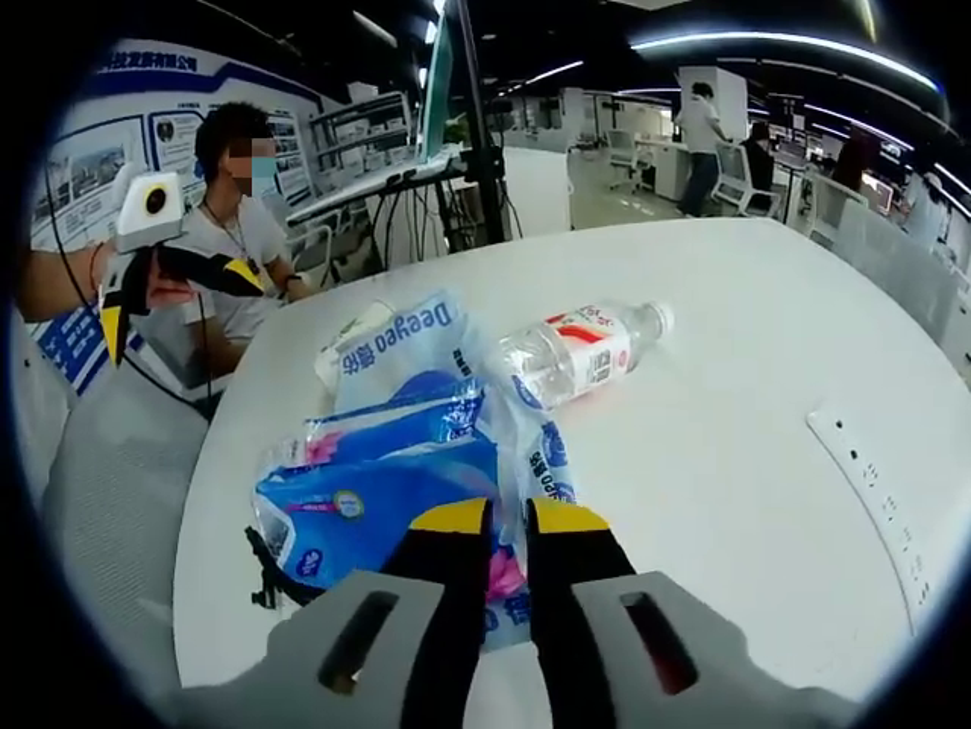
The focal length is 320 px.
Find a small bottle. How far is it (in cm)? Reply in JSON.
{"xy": [571, 353], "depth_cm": 20.3}
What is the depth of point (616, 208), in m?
3.037
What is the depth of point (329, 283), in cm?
183.1
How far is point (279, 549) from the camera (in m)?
0.118
